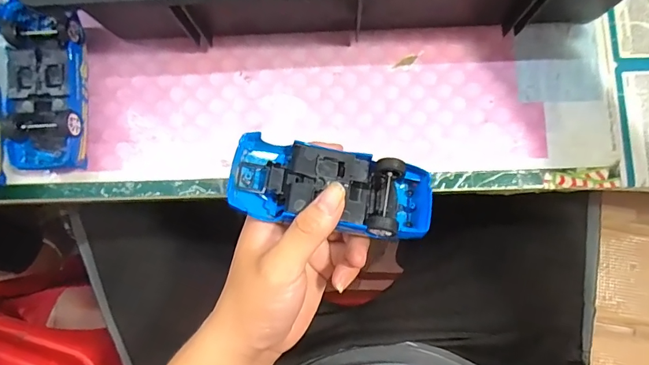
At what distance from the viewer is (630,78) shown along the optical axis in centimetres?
36.8

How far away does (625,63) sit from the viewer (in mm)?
372

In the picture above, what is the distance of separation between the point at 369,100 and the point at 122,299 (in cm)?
33.6

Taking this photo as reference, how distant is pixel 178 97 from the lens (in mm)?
375

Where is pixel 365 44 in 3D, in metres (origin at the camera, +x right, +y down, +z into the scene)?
(0.036, -0.120, 0.379)

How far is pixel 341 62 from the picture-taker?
1.229 ft

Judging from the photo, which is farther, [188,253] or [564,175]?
[188,253]

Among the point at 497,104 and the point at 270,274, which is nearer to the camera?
the point at 270,274

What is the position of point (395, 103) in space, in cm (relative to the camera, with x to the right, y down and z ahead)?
(6.0, -6.7, 36.7)

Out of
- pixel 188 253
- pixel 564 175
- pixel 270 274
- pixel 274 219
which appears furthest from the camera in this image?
pixel 188 253

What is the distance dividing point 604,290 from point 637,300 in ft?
0.160

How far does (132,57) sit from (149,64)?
1.7 centimetres

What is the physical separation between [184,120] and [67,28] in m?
0.110

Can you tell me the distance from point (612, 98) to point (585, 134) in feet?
0.133

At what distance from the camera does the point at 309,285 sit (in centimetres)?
31.3

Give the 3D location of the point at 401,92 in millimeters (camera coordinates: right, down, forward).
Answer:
(65, -77, 369)

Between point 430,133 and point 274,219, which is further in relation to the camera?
point 430,133

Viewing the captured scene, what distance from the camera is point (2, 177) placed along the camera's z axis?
0.354 m

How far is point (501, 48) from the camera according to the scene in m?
0.372

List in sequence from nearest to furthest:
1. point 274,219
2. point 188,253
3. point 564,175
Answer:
point 274,219
point 564,175
point 188,253

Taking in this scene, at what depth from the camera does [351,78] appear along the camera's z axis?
1.220ft

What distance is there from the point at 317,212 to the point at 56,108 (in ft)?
0.769

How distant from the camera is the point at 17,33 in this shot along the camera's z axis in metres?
0.346
